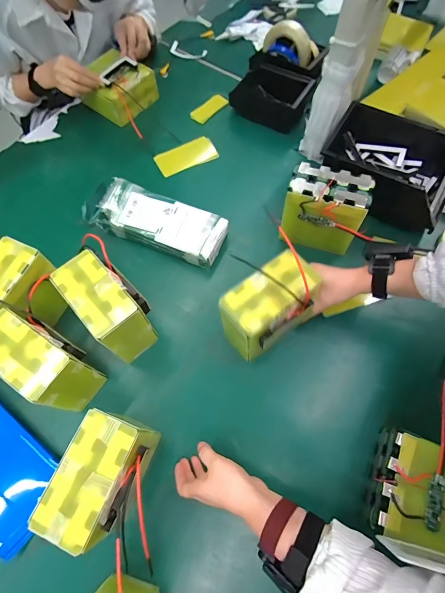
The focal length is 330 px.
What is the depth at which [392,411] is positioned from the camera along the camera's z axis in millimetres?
548

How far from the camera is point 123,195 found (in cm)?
67.9

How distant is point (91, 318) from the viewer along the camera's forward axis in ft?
1.547

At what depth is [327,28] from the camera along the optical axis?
1078 millimetres

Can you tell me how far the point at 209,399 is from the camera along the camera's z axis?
0.589 metres

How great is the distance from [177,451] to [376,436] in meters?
0.323

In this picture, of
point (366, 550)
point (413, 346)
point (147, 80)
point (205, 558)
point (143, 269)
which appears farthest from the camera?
point (147, 80)

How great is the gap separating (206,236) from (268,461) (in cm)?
41.5

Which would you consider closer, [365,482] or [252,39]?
[365,482]

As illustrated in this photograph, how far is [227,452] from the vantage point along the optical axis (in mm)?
557

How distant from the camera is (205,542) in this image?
1.615ft

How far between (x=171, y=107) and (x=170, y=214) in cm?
36.8

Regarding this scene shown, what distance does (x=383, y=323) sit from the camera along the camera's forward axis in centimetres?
60.9

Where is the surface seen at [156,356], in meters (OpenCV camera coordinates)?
(-0.122, 0.111, 0.611)

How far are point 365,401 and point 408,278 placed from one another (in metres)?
0.222

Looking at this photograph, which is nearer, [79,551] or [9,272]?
[79,551]

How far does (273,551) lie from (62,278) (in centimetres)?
45.1

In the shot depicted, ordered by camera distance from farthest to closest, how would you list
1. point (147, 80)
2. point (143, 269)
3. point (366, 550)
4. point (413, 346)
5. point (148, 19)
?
1. point (148, 19)
2. point (147, 80)
3. point (143, 269)
4. point (413, 346)
5. point (366, 550)

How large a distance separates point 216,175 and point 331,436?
580 millimetres

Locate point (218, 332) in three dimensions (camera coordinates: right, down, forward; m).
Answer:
(-0.008, 0.069, 0.645)

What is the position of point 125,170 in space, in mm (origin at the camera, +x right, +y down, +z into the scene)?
(-222, -288, 756)

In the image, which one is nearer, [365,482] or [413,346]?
[365,482]

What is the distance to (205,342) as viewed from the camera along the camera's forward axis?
63.3 cm
